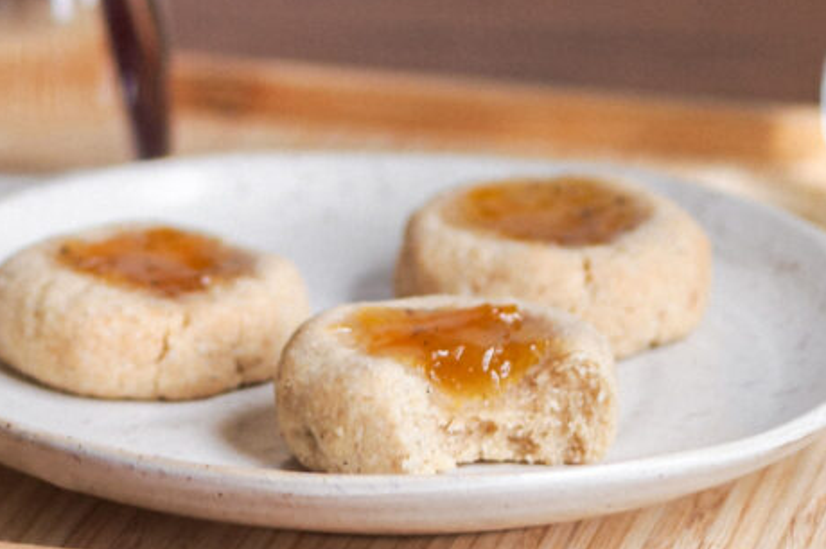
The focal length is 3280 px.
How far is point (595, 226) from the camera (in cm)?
57.6
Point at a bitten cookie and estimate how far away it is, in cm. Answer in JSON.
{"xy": [446, 388], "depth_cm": 50.7}
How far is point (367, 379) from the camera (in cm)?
50.2
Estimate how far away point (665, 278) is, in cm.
56.1
